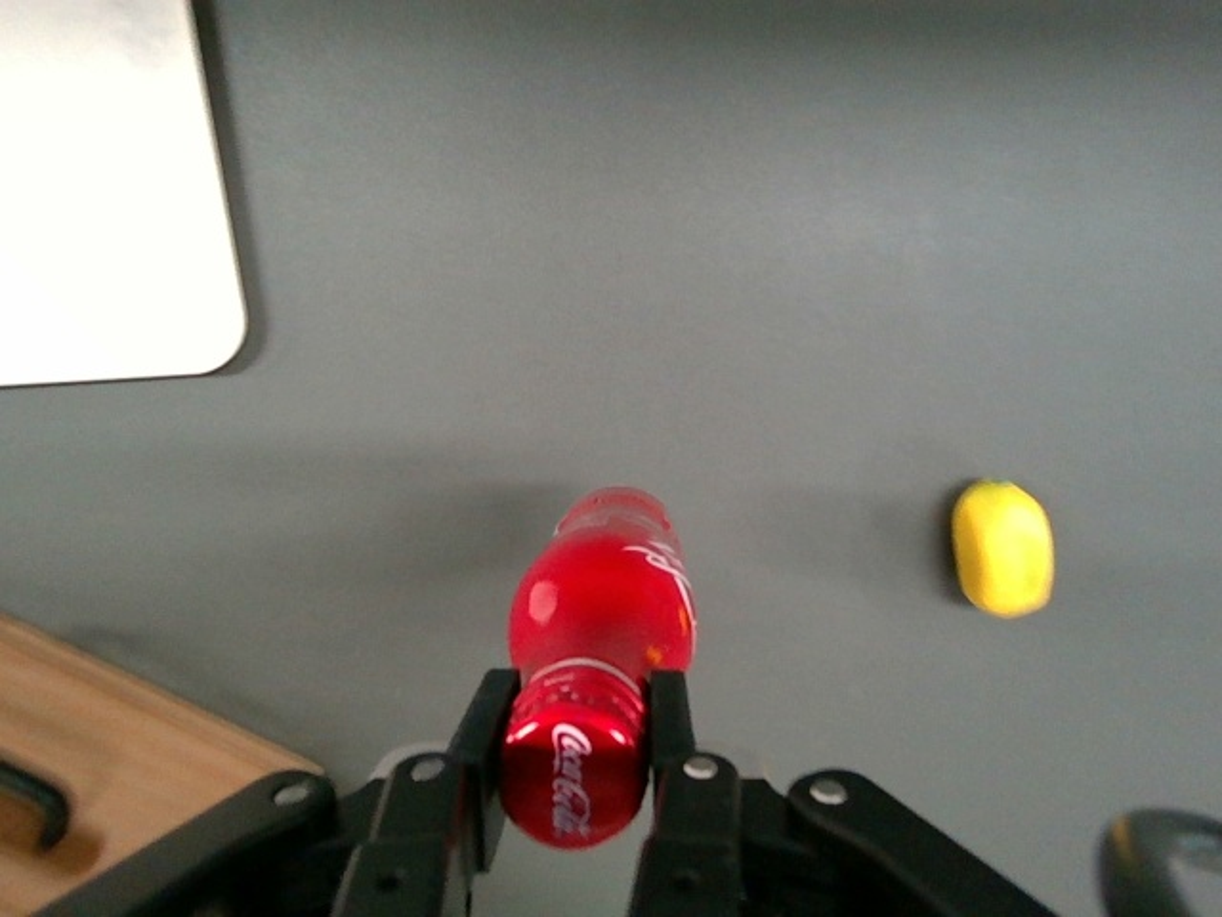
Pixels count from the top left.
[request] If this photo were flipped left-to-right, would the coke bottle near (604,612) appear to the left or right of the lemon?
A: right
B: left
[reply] A
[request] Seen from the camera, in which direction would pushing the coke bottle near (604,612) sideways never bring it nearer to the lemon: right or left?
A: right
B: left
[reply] B
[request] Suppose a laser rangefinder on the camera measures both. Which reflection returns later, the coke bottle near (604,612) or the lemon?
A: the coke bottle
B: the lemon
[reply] B
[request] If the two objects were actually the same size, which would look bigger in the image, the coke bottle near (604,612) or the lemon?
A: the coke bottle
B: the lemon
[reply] A
